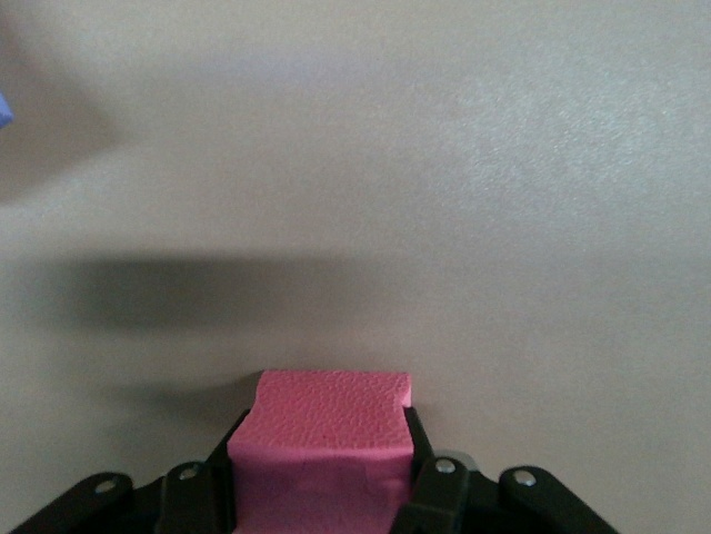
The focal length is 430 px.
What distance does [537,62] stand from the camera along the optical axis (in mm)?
155

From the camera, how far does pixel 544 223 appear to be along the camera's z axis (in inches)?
6.41

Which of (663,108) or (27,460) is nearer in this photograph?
(663,108)

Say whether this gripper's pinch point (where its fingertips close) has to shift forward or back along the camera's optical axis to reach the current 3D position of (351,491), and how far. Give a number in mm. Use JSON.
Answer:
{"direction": "back", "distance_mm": 45}

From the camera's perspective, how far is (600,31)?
15.3 centimetres

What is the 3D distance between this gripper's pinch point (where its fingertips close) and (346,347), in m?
0.03

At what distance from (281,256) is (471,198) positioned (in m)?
0.08

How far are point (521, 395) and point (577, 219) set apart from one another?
0.07m

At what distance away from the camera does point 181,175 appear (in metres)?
0.17

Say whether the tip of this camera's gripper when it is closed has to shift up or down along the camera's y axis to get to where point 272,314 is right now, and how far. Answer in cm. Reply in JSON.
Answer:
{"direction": "up", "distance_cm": 4.2}

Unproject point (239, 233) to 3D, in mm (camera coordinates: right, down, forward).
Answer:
(-46, -14, 167)

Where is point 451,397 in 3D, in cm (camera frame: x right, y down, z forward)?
(3.8, 5.2, 17.3)

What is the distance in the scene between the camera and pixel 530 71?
156 mm

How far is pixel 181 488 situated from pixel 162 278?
0.296 feet

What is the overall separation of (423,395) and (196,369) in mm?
93

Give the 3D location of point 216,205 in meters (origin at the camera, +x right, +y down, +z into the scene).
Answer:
(-0.055, -0.025, 0.166)

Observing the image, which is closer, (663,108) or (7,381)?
(663,108)

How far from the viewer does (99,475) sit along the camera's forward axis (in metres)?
0.11

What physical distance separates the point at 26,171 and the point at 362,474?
0.17 m

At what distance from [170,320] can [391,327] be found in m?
0.09

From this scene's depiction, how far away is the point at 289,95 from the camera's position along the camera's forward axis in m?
0.16

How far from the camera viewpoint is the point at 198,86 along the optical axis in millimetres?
161

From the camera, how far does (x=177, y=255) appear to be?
0.17 metres

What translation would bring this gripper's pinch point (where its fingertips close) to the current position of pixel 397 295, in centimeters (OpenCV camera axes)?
(2.6, -4.9, 0.4)
